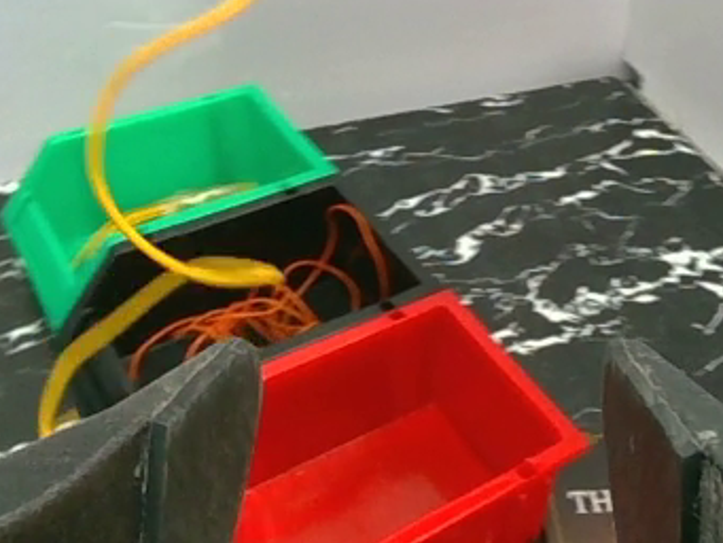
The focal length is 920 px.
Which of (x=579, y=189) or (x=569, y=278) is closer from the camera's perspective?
(x=569, y=278)

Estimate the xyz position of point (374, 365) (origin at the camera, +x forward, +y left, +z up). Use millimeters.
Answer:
(480, -8, -49)

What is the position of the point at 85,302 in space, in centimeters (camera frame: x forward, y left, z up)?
(51.9, 14.7, -1.6)

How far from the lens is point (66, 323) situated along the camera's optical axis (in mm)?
524

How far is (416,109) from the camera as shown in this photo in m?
0.775

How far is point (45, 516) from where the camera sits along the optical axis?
8.0 centimetres

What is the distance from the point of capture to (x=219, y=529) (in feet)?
0.420

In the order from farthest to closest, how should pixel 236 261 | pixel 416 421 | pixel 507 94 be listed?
1. pixel 507 94
2. pixel 236 261
3. pixel 416 421

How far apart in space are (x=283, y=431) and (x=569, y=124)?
41.3 centimetres

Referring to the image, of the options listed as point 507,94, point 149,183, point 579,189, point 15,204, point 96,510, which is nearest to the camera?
point 96,510

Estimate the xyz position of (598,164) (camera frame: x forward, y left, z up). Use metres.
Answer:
(0.716, -0.190, 0.085)

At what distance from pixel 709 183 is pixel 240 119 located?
362 millimetres

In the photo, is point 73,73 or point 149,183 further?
point 73,73

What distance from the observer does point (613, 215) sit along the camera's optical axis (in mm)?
669

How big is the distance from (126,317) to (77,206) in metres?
0.127

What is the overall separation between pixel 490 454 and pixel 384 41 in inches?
16.14

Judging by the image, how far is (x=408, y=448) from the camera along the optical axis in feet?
1.659

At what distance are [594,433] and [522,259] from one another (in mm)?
161

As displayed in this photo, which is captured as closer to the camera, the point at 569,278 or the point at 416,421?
the point at 416,421

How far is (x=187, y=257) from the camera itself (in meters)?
0.538

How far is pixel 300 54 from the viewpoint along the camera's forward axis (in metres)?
0.753

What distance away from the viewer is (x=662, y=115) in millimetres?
771

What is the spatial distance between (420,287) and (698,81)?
404mm
